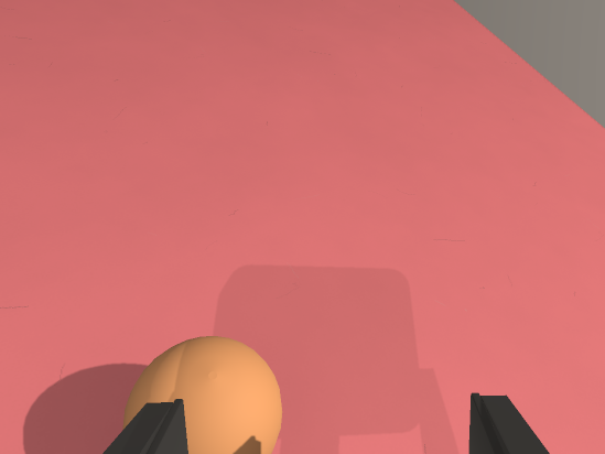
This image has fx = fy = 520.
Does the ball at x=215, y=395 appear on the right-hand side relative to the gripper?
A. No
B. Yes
A
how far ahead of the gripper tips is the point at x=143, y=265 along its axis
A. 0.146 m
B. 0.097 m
B
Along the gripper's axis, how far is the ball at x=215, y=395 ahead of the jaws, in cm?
1.9 cm
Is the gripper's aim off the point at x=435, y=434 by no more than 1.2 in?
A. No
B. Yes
A
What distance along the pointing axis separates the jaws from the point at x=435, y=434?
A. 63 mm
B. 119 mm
A
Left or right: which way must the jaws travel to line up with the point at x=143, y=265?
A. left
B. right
A
